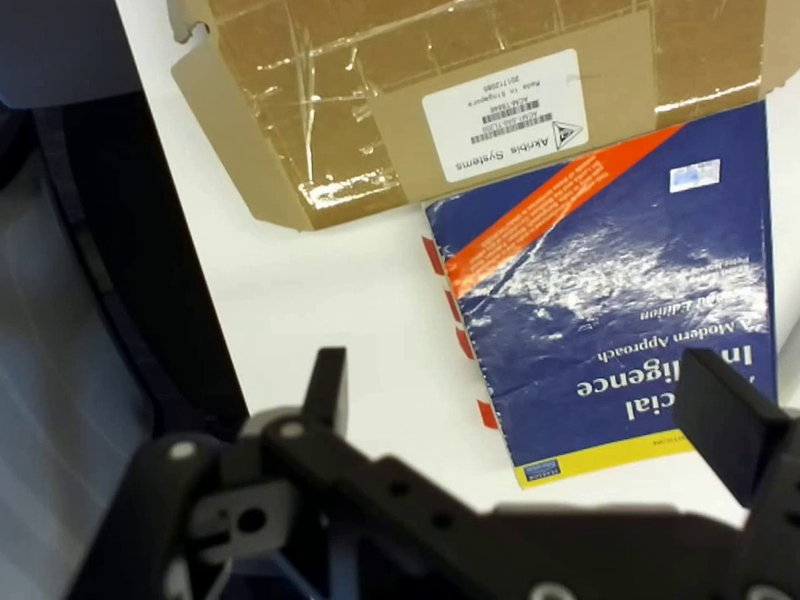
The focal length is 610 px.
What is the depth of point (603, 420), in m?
0.403
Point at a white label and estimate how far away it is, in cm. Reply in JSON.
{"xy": [506, 116], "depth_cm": 30.1}
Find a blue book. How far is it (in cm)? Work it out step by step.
Pixel: (608, 292)
Edges: (473, 353), (771, 260)
Apparent span = sqrt((771 - 473)^2 + (353 - 260)^2) = 312 px
Physical span ≈ 17.7 cm
Distance from the camera = focal length * physical span / apparent span = 610 * 17.7 / 312 = 34.6 cm
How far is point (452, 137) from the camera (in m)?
0.307
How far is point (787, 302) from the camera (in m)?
0.407
